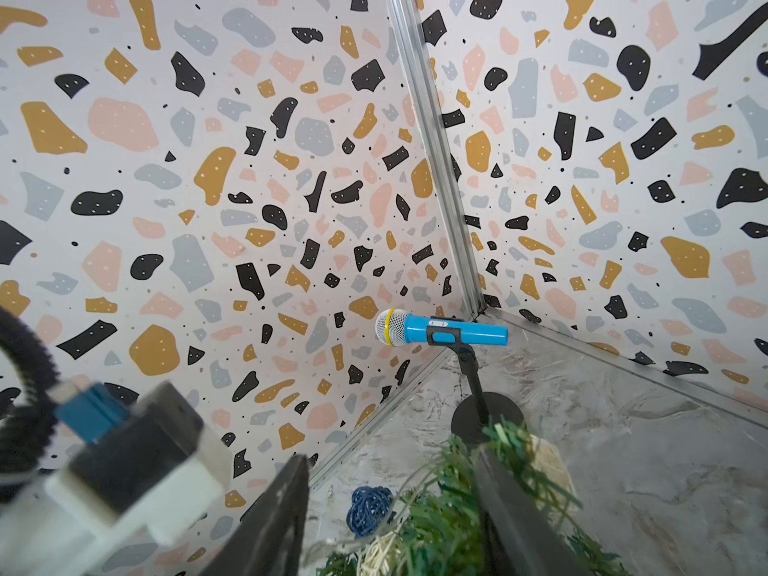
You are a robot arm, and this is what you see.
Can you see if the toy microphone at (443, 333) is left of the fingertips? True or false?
False.
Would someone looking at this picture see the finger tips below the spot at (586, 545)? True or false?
False.
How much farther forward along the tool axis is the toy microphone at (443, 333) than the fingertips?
About 28.2 cm.
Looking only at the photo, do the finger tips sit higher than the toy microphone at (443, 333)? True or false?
False.
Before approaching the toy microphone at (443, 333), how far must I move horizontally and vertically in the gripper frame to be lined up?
Right by 6.3 cm, down by 14.7 cm.
